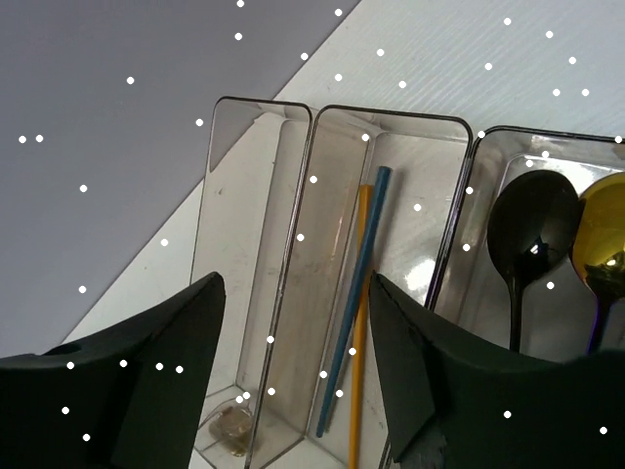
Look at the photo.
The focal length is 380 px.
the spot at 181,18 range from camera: 20.2 centimeters.
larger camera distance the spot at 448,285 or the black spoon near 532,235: The spot at 448,285.
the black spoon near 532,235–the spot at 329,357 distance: 14.9 centimeters.
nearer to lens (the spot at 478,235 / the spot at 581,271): The spot at 581,271.
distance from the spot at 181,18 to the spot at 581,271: 23.1 centimeters.
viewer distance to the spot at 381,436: 24.1 centimeters.
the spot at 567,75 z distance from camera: 17.7 centimeters.
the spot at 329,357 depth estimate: 26.2 centimeters.
